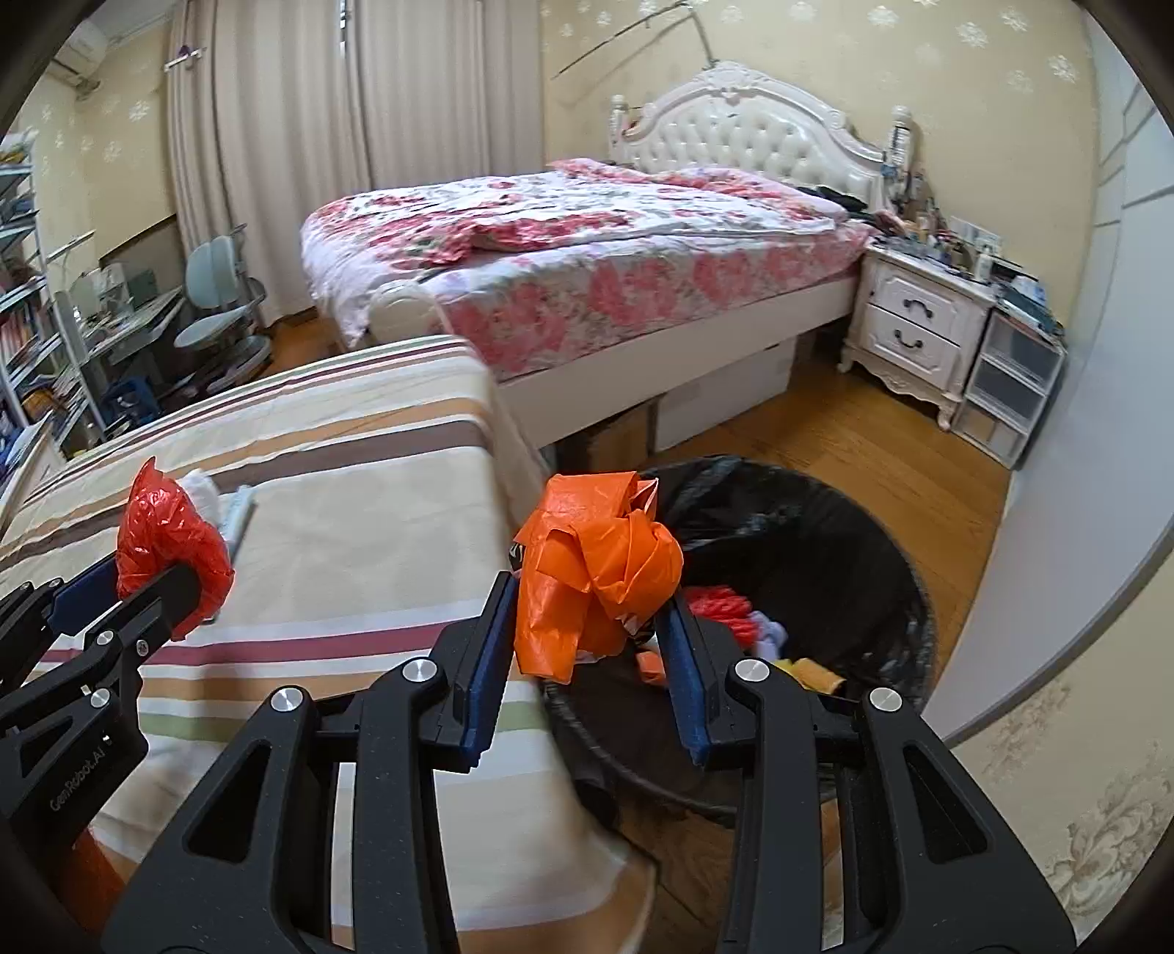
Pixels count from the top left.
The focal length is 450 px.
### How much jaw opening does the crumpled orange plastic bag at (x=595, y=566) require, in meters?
0.036 meters

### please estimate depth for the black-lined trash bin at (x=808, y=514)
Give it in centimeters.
33.8 centimeters

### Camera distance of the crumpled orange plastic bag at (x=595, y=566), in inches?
3.9 inches

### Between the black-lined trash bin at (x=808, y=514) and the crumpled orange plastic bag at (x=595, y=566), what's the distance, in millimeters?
299 millimeters

